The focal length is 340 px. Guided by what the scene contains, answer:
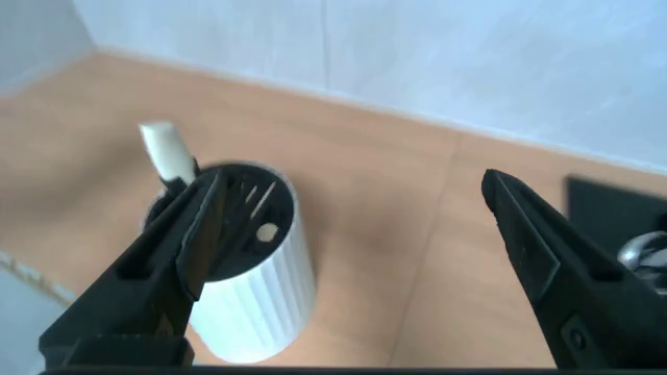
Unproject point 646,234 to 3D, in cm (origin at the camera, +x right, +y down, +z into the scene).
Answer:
(46.6, 7.5, 49.8)

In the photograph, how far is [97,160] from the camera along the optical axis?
2.387ft

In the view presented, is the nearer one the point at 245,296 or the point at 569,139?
the point at 245,296

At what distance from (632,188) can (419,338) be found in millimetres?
487

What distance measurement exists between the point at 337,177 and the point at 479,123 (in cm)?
31.0

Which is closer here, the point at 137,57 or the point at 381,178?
the point at 381,178

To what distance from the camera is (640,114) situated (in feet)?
1.80

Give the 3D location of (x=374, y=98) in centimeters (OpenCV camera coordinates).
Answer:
(9.1, -19.2, 74.8)

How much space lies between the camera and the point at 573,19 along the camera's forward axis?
0.50 m

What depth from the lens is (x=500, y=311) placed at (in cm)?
45.4

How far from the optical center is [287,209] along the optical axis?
1.140 feet

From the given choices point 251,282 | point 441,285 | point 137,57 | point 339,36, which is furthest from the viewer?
point 137,57

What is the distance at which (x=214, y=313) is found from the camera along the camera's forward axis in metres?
0.32

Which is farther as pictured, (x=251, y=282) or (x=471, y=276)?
(x=471, y=276)

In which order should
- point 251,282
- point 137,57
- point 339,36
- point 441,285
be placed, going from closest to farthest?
point 251,282, point 441,285, point 339,36, point 137,57

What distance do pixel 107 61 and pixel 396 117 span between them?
884 mm

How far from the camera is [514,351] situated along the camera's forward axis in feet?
1.37

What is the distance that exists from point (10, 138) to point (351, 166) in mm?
835

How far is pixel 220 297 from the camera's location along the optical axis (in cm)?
30.2

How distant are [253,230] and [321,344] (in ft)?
0.66

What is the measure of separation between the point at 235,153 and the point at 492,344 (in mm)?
566

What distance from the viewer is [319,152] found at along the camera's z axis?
703mm

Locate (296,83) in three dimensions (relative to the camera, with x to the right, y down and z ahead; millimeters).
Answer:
(-88, -244, 814)
